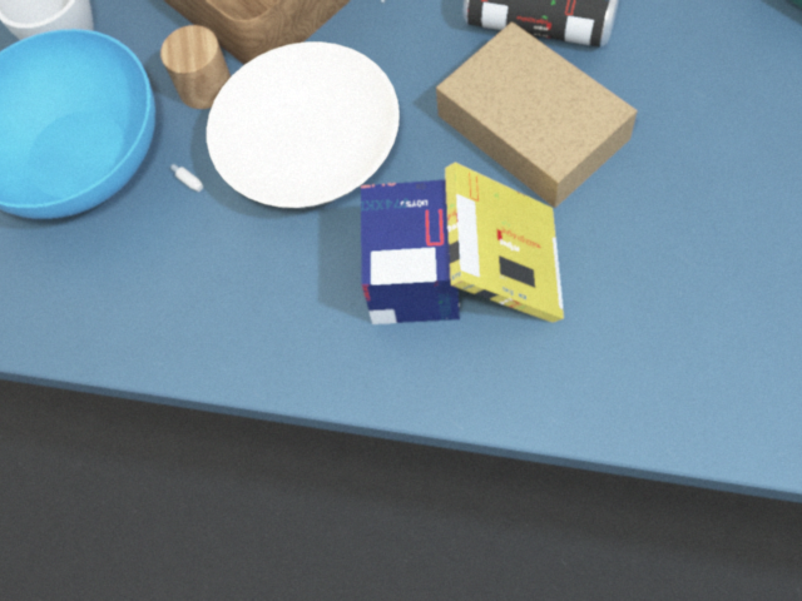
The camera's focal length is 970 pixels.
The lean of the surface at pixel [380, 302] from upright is 0 deg.
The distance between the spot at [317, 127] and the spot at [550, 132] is 8.6 inches.
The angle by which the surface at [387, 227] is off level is 0 deg.
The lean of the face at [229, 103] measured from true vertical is 29 deg.
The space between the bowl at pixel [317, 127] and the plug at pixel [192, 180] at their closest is 1.4 inches.
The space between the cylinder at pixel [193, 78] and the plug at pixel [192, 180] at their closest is 2.6 inches.
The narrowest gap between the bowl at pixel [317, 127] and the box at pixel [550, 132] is 1.4 inches.
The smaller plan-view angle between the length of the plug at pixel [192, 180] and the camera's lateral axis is 41 deg.
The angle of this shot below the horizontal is 66 deg.
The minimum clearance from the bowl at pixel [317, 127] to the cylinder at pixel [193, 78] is 0.8 inches.
